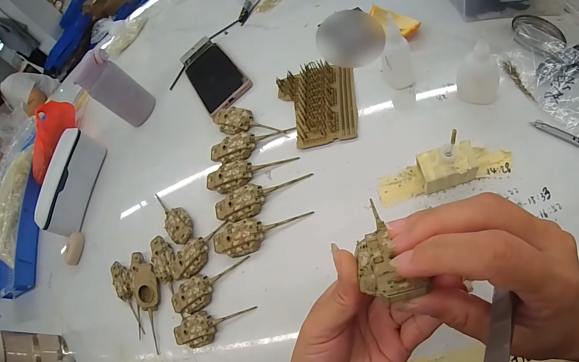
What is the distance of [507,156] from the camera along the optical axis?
25.7 centimetres

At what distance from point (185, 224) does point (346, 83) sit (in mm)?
262

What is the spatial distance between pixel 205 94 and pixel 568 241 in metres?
0.482

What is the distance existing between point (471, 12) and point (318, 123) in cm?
27.3

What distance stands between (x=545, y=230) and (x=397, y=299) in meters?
0.071

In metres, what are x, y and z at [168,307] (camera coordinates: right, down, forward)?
(-0.167, 0.154, 0.366)

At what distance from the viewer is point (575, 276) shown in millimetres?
77

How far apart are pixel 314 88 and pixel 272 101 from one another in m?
0.063

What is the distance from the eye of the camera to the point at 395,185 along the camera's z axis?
11.66 inches

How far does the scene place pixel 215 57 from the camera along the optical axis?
50.3cm

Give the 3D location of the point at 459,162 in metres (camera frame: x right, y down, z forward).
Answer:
(0.147, -0.020, 0.245)

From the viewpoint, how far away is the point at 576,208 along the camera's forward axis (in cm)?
20.6

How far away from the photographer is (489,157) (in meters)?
0.265

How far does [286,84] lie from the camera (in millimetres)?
401

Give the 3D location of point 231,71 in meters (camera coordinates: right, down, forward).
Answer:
(-0.097, -0.170, 0.462)

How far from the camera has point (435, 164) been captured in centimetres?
25.5

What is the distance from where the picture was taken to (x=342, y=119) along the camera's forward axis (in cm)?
34.9

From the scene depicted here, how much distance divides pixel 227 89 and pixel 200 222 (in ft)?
0.636
